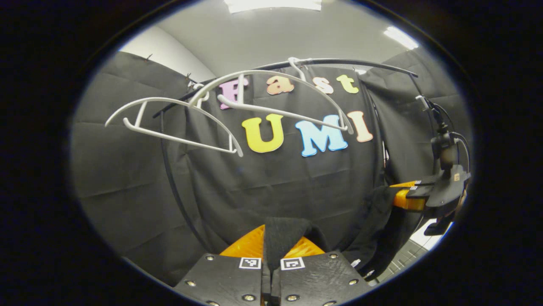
1. How distant is the surface at x=225, y=184 from the surface at x=258, y=89?
93 centimeters
2. Less than 190 centimeters from the camera: is that where the surface at x=225, y=184 is?
Yes
3. camera to the surface at x=327, y=181 distance pls
84 centimeters
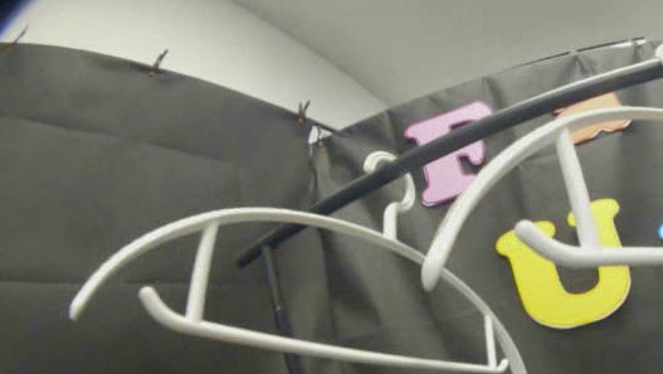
4. How distant is the surface at x=495, y=273 from the surface at x=521, y=296?
10 centimeters
5. Less than 200 centimeters from the camera: is that where the surface at x=451, y=193 is?
Yes
6. camera to the surface at x=495, y=273 distance pls
90 centimeters
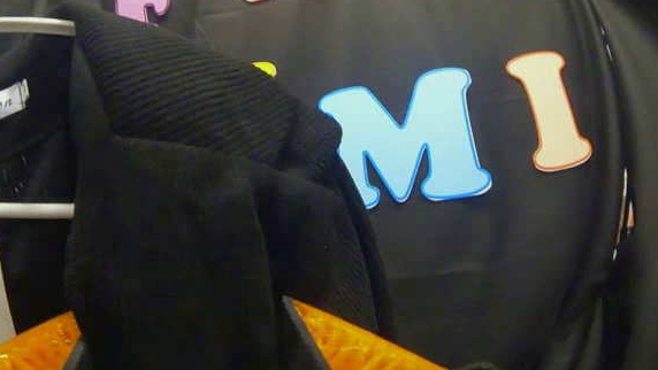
7. How distant is the surface at x=265, y=184 from the surface at x=185, y=217?
3 centimeters
8. Less than 6 centimeters from the camera: is that where the surface at x=160, y=285 is?
No
9. camera to the surface at x=153, y=256 distance pls
11 centimeters
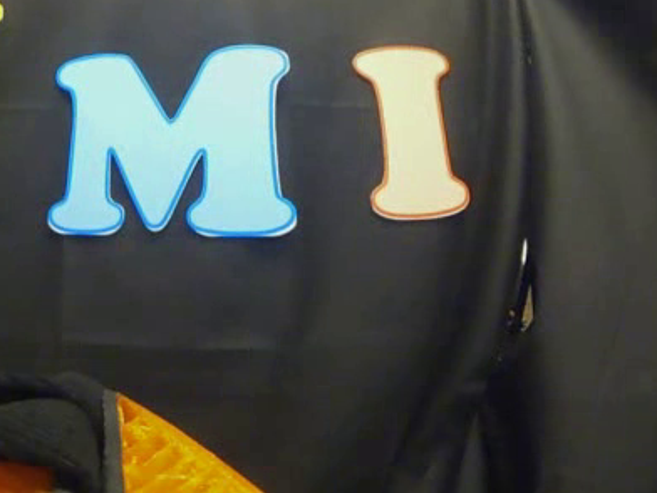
10. How distant is the surface at x=374, y=391 from the surface at x=315, y=69?
56 centimeters
11. Less than 30 centimeters from the camera: is that where the surface at x=315, y=183 is?
No
12. camera to the surface at x=374, y=391 distance pls
82 centimeters
